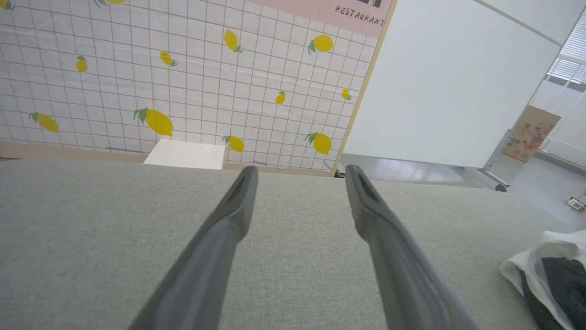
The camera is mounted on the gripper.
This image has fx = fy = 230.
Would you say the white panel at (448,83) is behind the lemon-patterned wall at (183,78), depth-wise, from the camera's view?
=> Yes.
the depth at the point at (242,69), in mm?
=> Somewhere near 723 mm.
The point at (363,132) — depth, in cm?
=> It's 113.6 cm away.
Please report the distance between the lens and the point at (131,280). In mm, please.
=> I'd say 180 mm.
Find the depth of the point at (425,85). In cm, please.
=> About 106.9 cm.
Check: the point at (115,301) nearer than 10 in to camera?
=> Yes.
